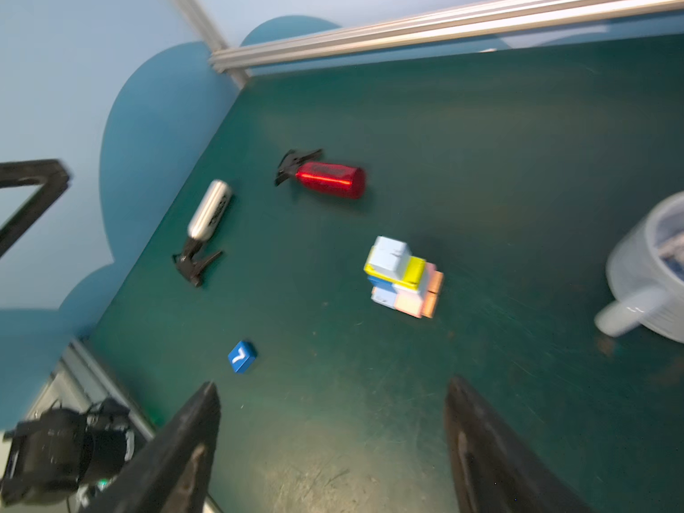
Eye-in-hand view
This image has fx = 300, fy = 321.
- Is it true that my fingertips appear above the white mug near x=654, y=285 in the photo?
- No.
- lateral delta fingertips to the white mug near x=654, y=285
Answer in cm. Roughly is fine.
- For the white mug near x=654, y=285: 25 centimetres right.
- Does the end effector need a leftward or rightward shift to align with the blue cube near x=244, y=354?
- From what I can see, left.
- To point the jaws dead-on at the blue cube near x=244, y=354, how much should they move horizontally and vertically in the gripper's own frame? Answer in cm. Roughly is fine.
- Move the gripper 11 centimetres left and 27 centimetres down.
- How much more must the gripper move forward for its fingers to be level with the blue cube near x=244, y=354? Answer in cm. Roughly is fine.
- 25 centimetres.
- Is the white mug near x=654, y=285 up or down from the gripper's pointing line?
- In the gripper's own frame, the vertical direction toward the white mug near x=654, y=285 is down.
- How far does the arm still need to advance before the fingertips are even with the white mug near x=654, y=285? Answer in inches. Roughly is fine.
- About 5 inches, forward only.
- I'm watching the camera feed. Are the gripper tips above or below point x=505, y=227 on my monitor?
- In the image, the gripper tips are below point x=505, y=227.
